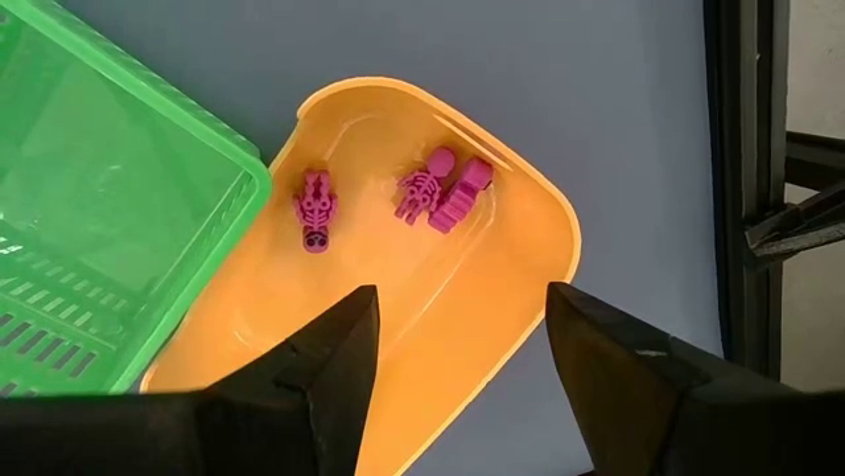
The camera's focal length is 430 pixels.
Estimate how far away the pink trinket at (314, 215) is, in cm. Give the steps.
True span ≈ 3.3 cm
Edges: (314, 171), (314, 251)
Apparent span = 251 - 171 = 80 px
Depth = focal length × true span / apparent span = 430 × 3.3 / 80 = 17.7 cm
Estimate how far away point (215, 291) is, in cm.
19.3
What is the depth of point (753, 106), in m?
0.174
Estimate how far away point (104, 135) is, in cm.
16.7
